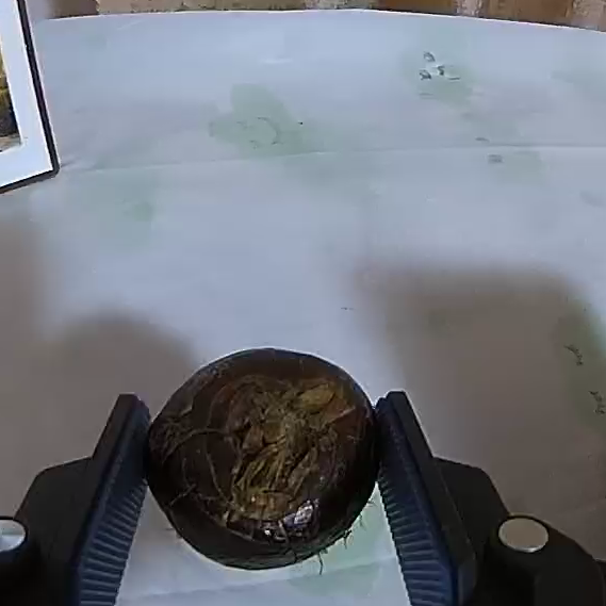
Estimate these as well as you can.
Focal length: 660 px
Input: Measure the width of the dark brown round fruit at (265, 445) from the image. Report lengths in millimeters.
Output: 40 millimeters.
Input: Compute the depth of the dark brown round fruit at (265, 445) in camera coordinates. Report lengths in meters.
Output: 0.102 meters.
